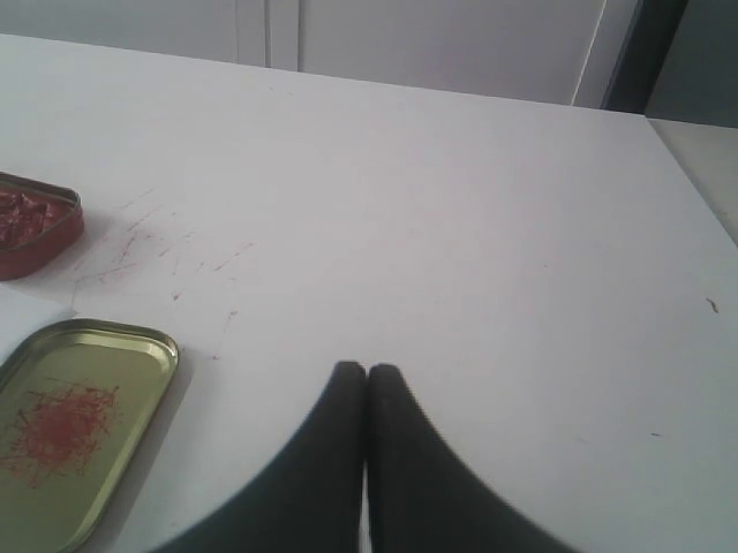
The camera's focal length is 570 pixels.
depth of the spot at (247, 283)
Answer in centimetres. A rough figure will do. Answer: 37 cm.
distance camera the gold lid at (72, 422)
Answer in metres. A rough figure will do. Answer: 0.28 m.
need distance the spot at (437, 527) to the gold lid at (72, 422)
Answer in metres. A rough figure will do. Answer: 0.27 m.
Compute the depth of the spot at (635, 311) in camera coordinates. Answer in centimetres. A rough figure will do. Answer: 38 cm.
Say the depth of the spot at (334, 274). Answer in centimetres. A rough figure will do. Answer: 38 cm.
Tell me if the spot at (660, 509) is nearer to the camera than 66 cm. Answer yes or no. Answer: Yes.
